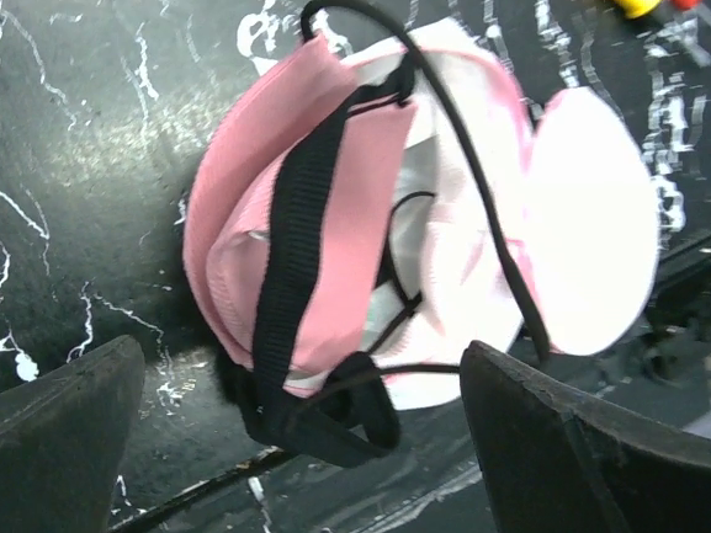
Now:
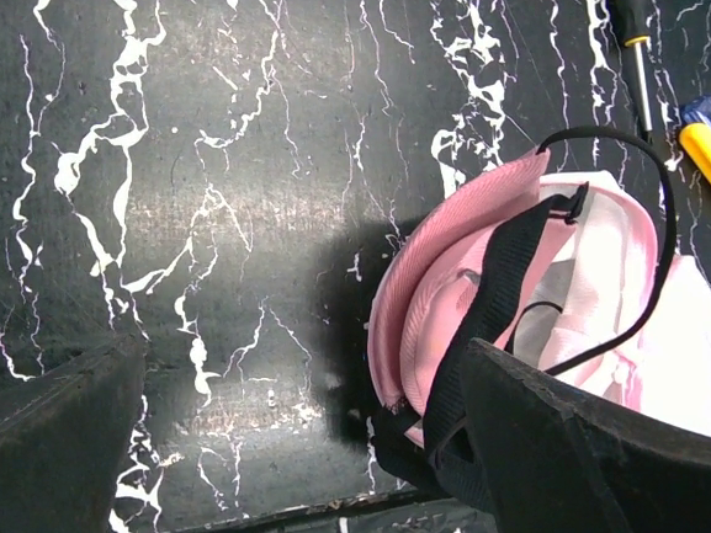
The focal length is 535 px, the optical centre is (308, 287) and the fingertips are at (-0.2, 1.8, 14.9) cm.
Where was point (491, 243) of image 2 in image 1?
[276, 186]
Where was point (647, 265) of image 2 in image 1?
[515, 121]
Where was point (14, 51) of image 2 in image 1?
out of view
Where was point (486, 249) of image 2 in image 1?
[270, 195]
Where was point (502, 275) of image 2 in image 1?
[294, 224]
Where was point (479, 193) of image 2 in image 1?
[253, 113]
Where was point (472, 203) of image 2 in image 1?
[249, 127]
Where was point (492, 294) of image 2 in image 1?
[287, 252]
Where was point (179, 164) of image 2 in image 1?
out of view
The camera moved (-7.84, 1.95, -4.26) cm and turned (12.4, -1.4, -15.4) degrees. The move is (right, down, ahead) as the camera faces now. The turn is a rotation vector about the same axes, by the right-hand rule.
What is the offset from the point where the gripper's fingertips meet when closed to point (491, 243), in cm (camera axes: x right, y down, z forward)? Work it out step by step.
In image 1: (276, 186)
Lens distortion: small
With the camera's turn undone = (276, 186) rotated by (-12.4, 1.4, 15.4) degrees = (302, 299)
Disparity in x = 302 - 491 = -189 px
Pixels from centre = 302 - 308 = -6 px
Depth = (focal length * move right - pixels from centre * move ahead) / disparity = (535 * (-7.84) - (-6) * (-4.26)) / (-189) = (-4194.4 - 25.56) / (-189) = -4219.96 / (-189) = 22.3 cm
Right of the camera = (x - centre x) * depth / focal length = (491 - 308) * 22.3 / 535 = 7.6 cm
Down from the camera = (y - centre y) * depth / focal length = (243 - 287) * 22.3 / 535 = -1.8 cm
From the fingertips = (right, down, depth) - fingertips = (7.6, -1.8, 22.3) - (-0.2, 1.8, 14.9) = (7.8, -3.6, 7.4) cm
If I closed now, would that point be between the fingertips? no
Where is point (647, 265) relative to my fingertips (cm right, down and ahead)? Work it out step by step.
In image 1: (515, 121)
Lens distortion: small
With the camera's turn undone = (515, 121) rotated by (-12.4, 1.4, 15.4) degrees = (544, 300)
Disparity in x = 544 - 647 = -103 px
Pixels from centre = 544 - 308 = 236 px
Depth = (focal length * move right - pixels from centre * move ahead) / disparity = (535 * (-7.84) - 236 * (-4.26)) / (-103) = (-4194.4 - (-1005.36)) / (-103) = -3189.04 / (-103) = 31.0 cm
Right of the camera: about 20.0 cm
Down from the camera: about -1.3 cm
From the fingertips = (right, down, depth) - fingertips = (20.0, -1.3, 31.0) - (-0.2, 1.8, 14.9) = (20.2, -3.1, 16.1) cm
If I closed now, would that point be between the fingertips? no
